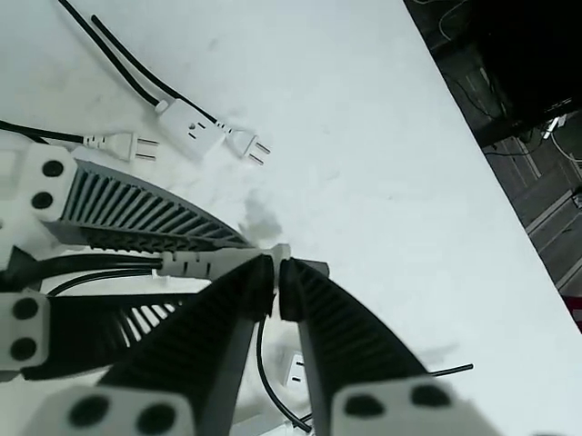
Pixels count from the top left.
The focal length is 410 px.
the white connector block at (186, 127) est. width (metres) ... 0.034
the white connector block at (186, 127) overall length (metres) ... 0.052
